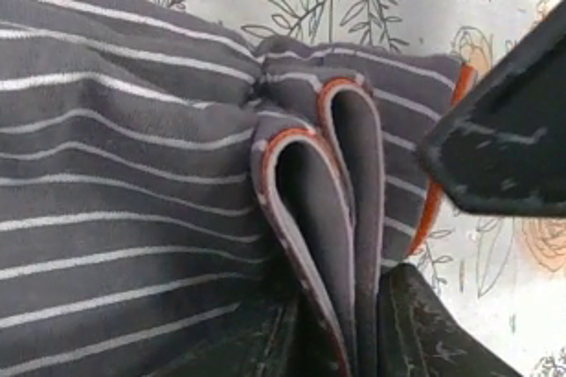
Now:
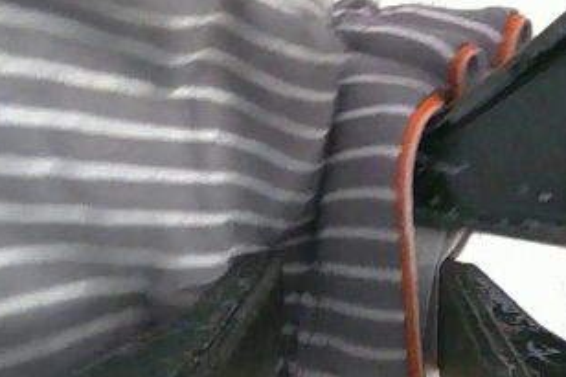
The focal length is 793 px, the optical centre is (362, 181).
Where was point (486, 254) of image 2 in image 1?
[471, 281]
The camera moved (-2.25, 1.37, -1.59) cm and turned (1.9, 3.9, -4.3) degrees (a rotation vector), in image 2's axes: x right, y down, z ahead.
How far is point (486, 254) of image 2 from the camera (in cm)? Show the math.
In image 1: (471, 281)
Lens distortion: small
With the camera's turn undone = (471, 281) rotated by (-1.9, -3.9, 4.3) degrees = (408, 313)
Shift in x = 408 − 486 = -78 px
Pixels from centre = 408 − 362 = 46 px
Depth = (focal length × move right − pixels from centre × move ahead) / shift = (793 × (-2.25) − 46 × (-1.59)) / (-78) = (-1784.25 − (-73.14)) / (-78) = -1711.11 / (-78) = 21.9 cm
